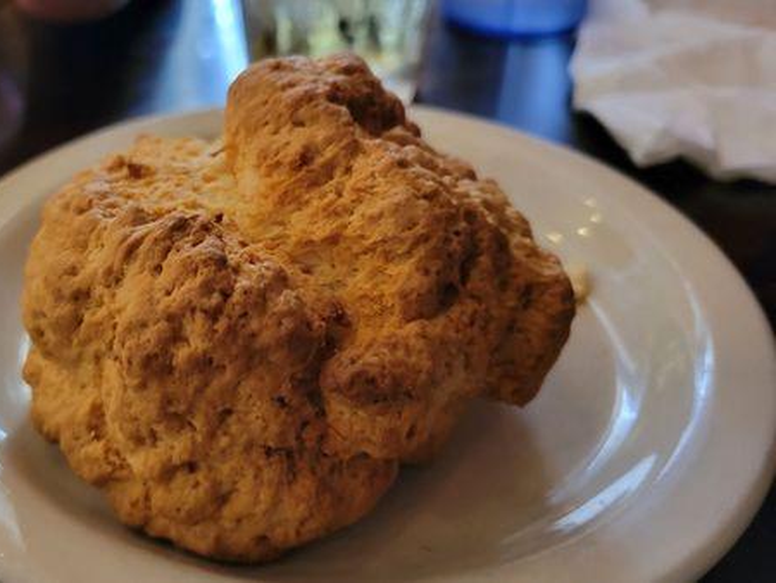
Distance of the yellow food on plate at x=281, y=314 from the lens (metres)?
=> 0.246 metres
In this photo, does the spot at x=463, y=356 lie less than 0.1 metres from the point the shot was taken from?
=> nope
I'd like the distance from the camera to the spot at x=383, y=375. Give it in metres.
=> 0.246 metres
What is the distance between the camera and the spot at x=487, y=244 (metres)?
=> 0.263 metres
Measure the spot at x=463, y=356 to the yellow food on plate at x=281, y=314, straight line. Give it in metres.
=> 0.035 metres
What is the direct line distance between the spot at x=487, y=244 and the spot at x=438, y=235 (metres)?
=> 0.013 metres
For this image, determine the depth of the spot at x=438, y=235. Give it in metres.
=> 0.255 metres
